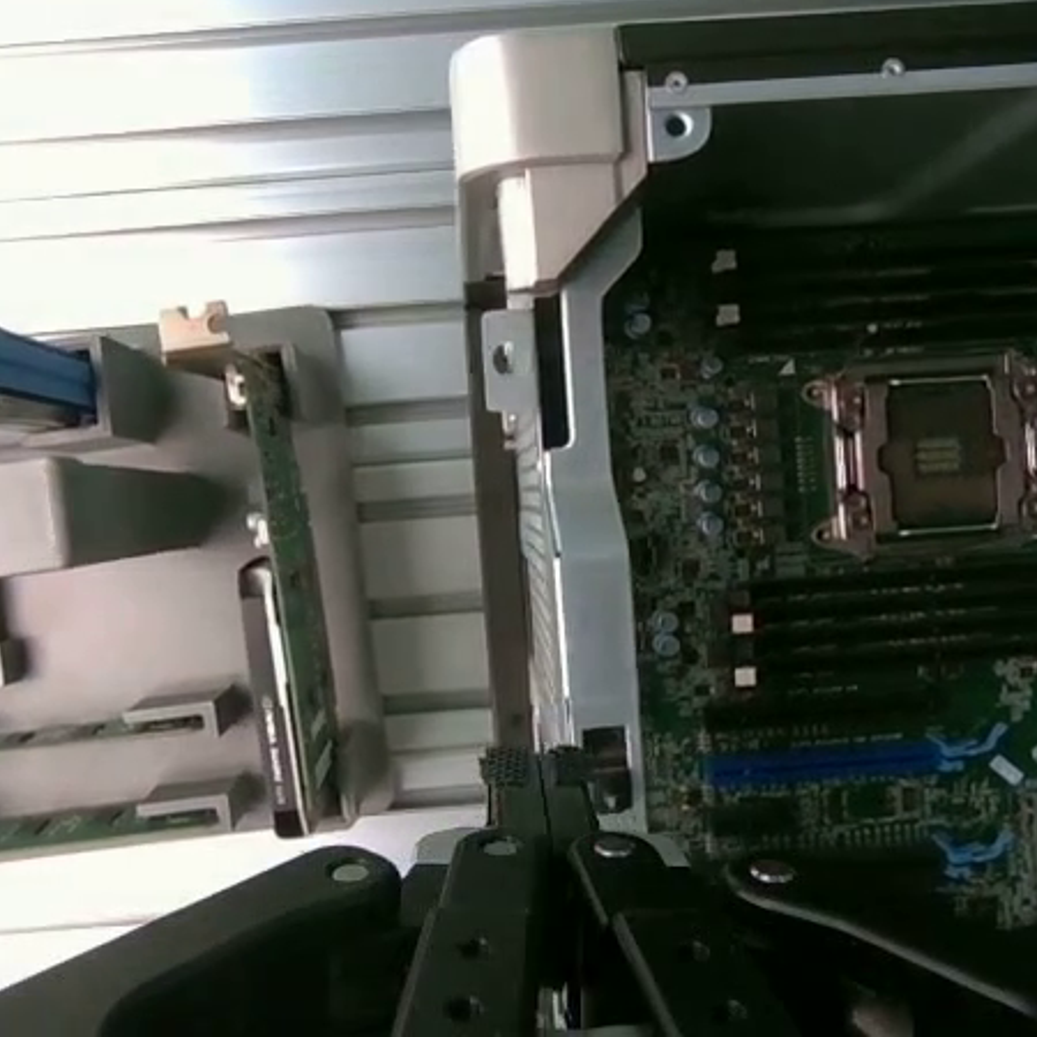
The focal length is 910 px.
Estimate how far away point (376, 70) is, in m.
0.372
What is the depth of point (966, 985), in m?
0.078
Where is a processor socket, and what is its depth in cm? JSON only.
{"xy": [936, 438], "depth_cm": 35.2}
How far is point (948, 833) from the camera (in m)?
0.356
